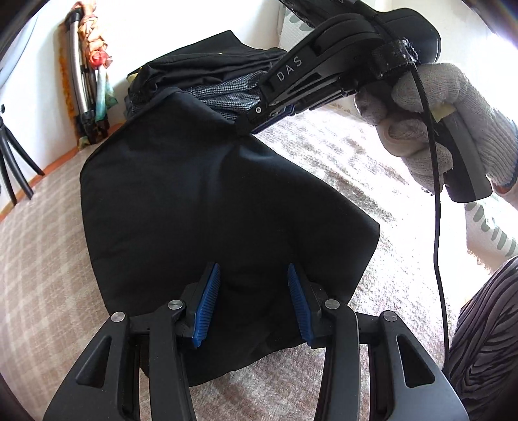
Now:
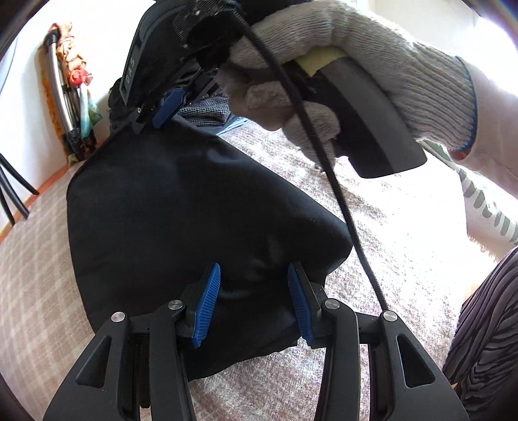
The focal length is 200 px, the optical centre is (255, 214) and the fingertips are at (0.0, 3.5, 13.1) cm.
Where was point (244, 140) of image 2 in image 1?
[264, 137]
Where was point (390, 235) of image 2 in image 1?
[400, 238]
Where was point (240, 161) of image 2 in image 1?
[269, 158]
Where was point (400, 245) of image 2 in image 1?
[408, 248]
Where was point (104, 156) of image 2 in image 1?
[124, 139]
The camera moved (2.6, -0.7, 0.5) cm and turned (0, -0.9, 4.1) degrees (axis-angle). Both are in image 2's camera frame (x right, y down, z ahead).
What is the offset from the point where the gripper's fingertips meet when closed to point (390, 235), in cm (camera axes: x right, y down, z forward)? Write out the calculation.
Same point in image 1: (400, 238)
Lens distortion: too large to triangulate
Depth ≈ 16.4 cm
Right of the camera ≈ 13.4 cm
Down from the camera ≈ 2.2 cm
From the fingertips = (right, down, depth) - fingertips = (13.4, 2.2, 16.4) - (0.0, 3.5, 13.1) = (13.4, -1.3, 3.3) cm
Would the fingertips close on that exact spot? no
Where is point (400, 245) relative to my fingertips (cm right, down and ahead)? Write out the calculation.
Same point in image 1: (408, 248)
Lens distortion: too large to triangulate
Depth ≈ 15.7 cm
Right of the camera ≈ 14.3 cm
Down from the camera ≈ 3.2 cm
From the fingertips = (right, down, depth) - fingertips = (14.3, 3.2, 15.7) - (0.0, 3.5, 13.1) = (14.3, -0.3, 2.6) cm
Would the fingertips close on that exact spot? no
